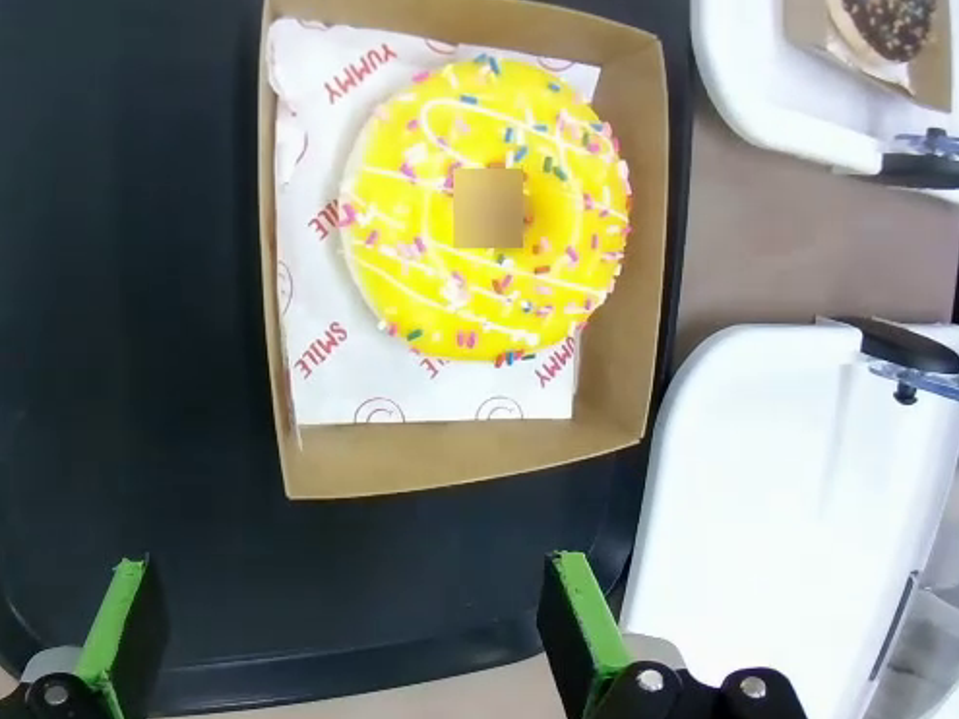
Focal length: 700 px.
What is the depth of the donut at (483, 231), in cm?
21.0
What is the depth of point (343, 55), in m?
0.20
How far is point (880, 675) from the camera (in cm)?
40.9
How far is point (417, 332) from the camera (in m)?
0.21
